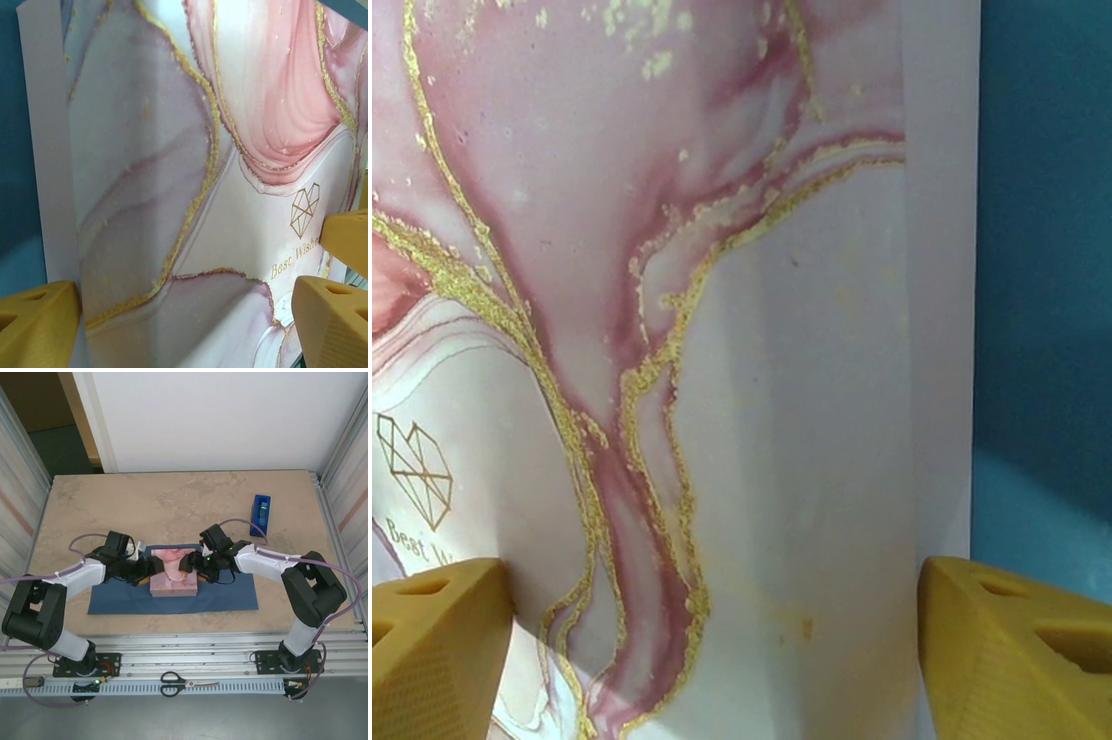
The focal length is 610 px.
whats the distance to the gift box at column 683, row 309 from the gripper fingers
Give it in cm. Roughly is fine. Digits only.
6
